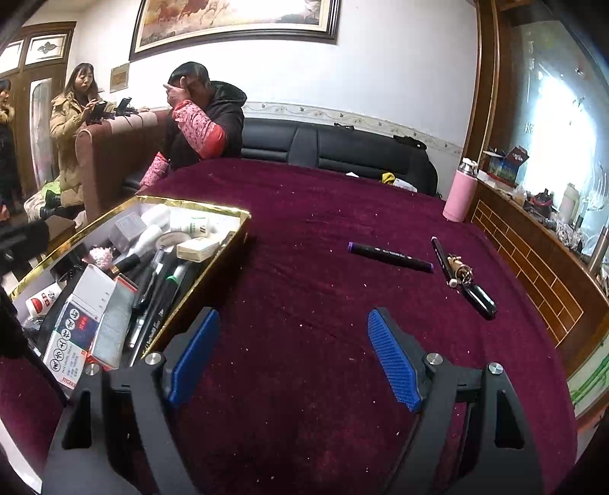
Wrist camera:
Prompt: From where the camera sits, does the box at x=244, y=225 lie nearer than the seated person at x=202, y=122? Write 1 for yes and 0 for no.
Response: 1

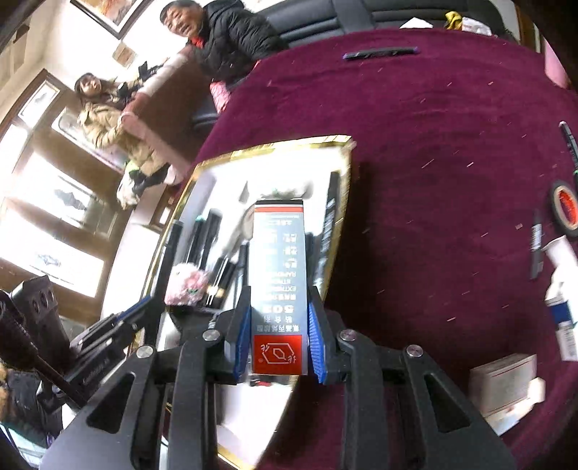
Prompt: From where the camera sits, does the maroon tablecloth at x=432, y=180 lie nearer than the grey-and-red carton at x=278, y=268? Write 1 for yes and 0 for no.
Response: 0

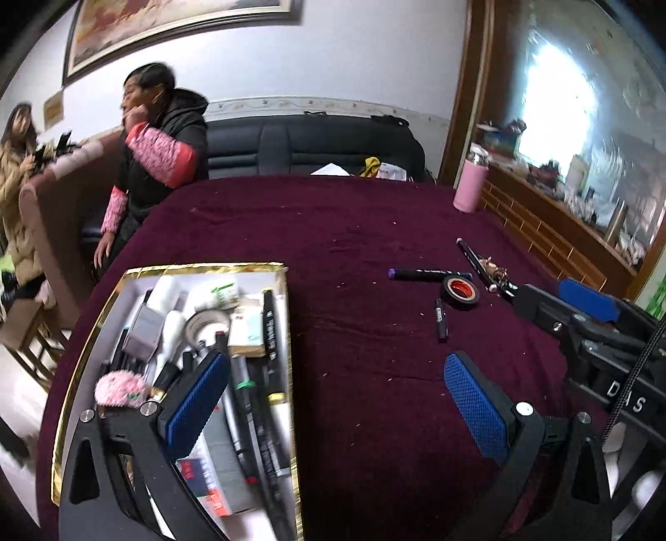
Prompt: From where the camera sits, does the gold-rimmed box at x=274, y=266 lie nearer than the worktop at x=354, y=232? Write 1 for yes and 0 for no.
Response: 1

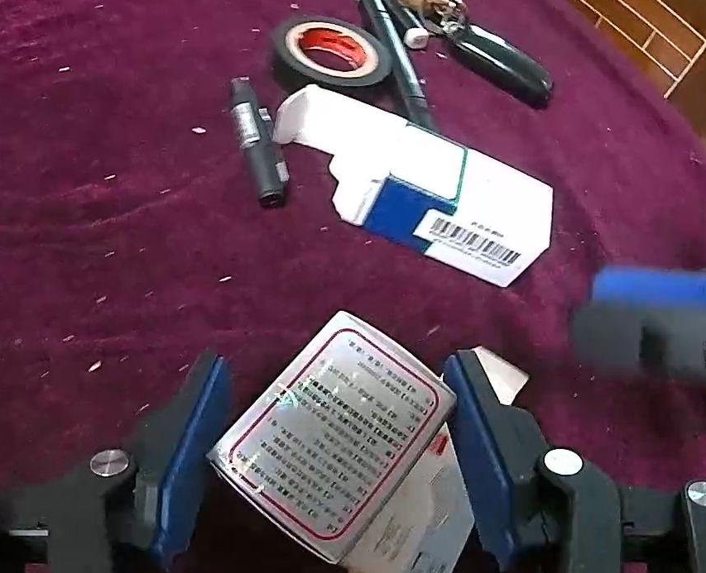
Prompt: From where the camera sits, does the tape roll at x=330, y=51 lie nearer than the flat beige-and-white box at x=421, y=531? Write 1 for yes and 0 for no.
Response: 0

